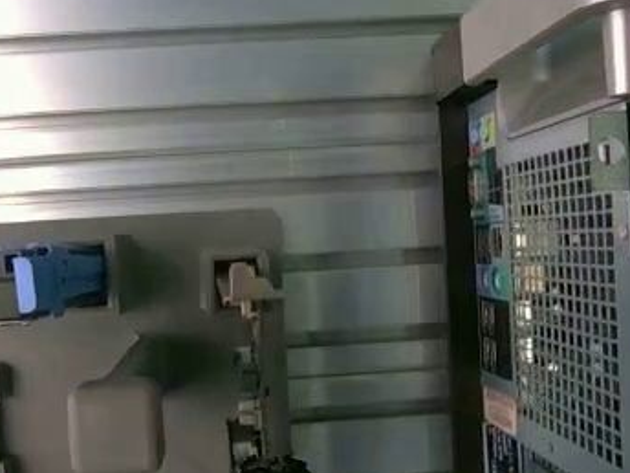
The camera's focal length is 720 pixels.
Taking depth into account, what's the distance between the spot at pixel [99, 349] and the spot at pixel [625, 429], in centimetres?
about 23.8 centimetres
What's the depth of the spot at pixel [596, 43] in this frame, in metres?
about 0.240 metres
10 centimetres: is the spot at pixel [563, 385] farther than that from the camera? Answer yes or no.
yes
